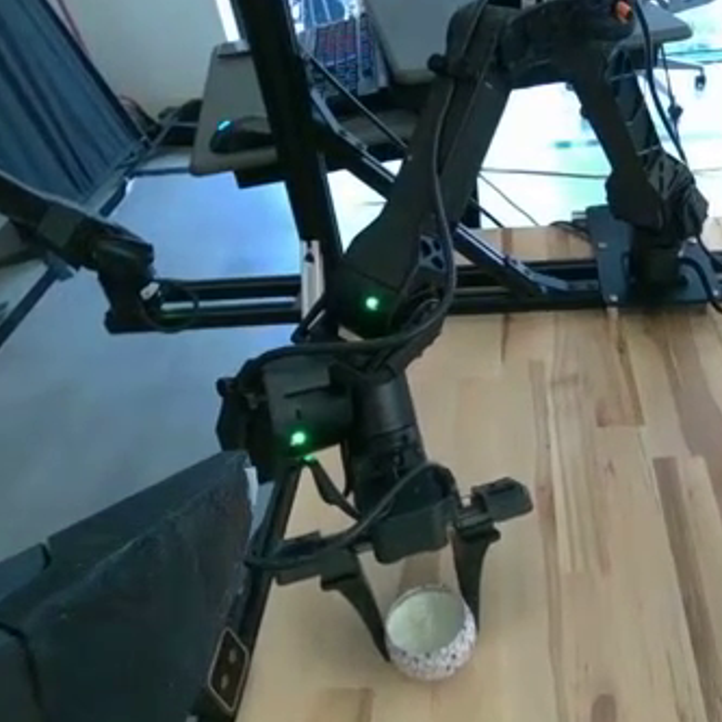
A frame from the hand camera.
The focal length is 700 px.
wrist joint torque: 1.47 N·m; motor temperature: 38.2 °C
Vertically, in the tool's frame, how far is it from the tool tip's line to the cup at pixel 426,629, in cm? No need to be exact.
down by 30 centimeters
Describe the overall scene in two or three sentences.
A black robot arm with small green lights reaches over a light wooden tabletop, its two fingers around a small round speckled container. Black metal framing runs along the edge of the table, with more dark robot parts at the left. Behind it are a grey floor, a dark curtain and a desk surface with a computer mouse.
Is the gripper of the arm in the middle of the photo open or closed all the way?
It is partly open, with its fingers apart around a small round container.
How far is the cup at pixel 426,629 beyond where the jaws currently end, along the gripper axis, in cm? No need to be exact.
30 centimeters
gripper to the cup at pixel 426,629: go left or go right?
left
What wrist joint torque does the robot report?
1.47 N·m
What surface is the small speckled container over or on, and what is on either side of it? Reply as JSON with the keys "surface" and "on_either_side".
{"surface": "wooden tabletop", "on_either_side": "black gripper fingers"}
